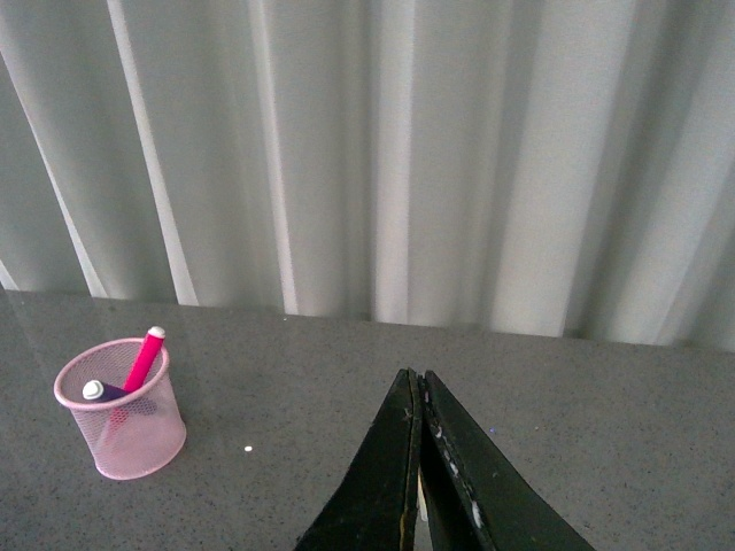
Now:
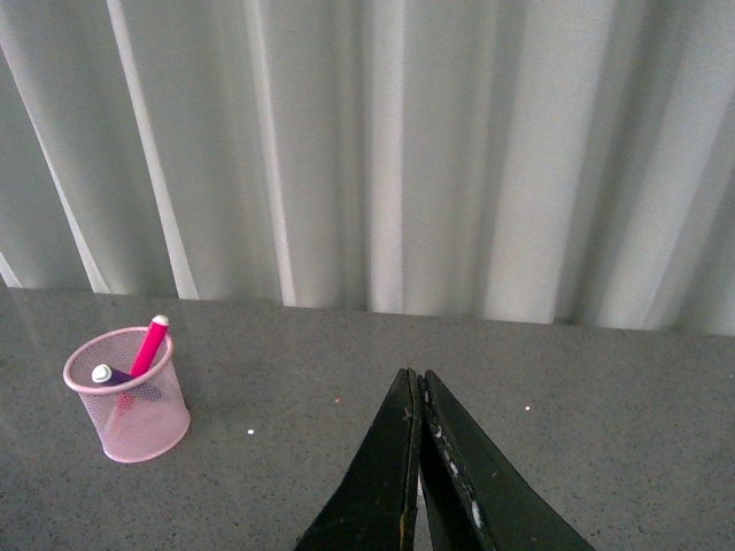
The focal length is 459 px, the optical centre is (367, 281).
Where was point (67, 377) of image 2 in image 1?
[57, 391]
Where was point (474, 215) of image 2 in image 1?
[483, 224]
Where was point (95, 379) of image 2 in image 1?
[86, 395]
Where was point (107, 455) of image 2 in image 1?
[99, 471]
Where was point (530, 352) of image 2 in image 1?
[538, 367]
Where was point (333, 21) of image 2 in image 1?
[340, 22]
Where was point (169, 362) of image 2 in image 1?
[165, 376]
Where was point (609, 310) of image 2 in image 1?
[621, 324]
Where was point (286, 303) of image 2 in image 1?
[288, 311]
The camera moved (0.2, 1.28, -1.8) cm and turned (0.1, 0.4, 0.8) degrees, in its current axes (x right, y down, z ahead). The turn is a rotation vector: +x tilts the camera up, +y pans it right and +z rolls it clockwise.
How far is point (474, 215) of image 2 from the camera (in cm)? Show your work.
In image 1: (483, 224)
Lens distortion: small
With the camera's turn undone = (483, 224) rotated by (-0.1, -0.4, -0.8) degrees = (479, 223)
Parallax in y = 223 − 215 = 8 px, too small to triangulate
Depth ≈ 60.7 cm
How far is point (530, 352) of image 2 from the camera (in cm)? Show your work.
In image 1: (538, 367)
Lens distortion: small
With the camera's turn undone = (538, 367) rotated by (-0.1, -0.4, -0.8) degrees = (536, 365)
Parallax in y = 365 − 352 = 13 px
Pixels from centre = 365 − 281 = 84 px
Depth = (focal length × move down − pixels from centre × move ahead) ÷ parallax = (459 × 1.28 − 84 × (-1.8)) ÷ 13 = (587.52 − (-151.2)) ÷ 13 = 738.72 ÷ 13 = 56.8 cm
